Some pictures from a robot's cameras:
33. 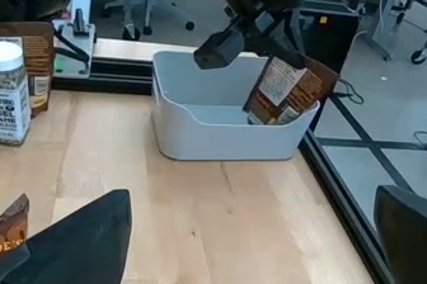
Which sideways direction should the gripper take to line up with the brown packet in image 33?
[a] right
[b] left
a
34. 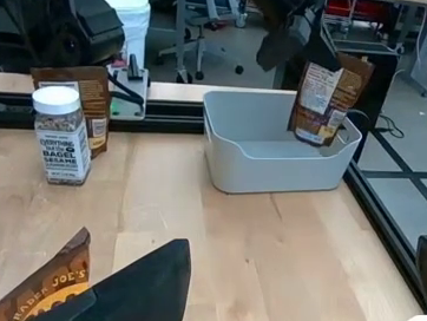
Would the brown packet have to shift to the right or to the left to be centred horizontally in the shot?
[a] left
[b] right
a
